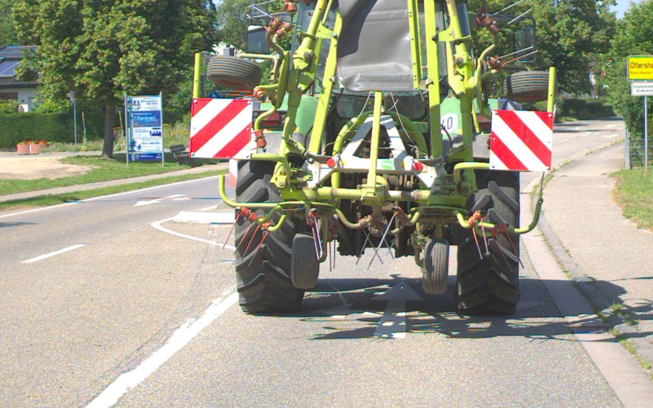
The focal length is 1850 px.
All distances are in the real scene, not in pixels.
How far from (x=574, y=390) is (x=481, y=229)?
7.26ft

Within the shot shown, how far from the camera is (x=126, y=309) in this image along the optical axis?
15.8 meters

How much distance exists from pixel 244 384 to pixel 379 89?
2279mm

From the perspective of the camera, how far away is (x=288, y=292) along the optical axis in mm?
14601

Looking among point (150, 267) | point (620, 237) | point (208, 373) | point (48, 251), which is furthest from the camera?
point (620, 237)

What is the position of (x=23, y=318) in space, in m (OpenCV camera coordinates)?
(-2.47, 0.93, 15.21)

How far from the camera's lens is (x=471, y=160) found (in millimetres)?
13016

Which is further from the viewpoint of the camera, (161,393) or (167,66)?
(167,66)

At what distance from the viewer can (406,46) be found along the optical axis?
12.4 m

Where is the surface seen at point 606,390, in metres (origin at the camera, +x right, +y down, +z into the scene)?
(1.66, 1.10, 10.99)

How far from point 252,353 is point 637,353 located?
2.67 meters

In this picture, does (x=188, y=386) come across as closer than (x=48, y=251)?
Yes

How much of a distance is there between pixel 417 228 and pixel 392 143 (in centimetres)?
69

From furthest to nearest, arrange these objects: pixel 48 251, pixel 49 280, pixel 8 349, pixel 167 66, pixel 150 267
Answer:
1. pixel 167 66
2. pixel 48 251
3. pixel 150 267
4. pixel 49 280
5. pixel 8 349

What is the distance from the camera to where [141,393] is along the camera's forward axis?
1093 centimetres

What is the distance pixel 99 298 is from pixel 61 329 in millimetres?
2649

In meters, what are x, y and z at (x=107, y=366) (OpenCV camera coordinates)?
(-1.43, 1.05, 12.15)

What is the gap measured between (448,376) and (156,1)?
6187 cm

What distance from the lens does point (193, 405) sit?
414 inches

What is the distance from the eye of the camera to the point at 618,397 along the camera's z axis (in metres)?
10.8

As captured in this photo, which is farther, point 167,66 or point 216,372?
point 167,66

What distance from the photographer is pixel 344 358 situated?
1256cm

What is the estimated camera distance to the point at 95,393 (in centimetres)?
1095
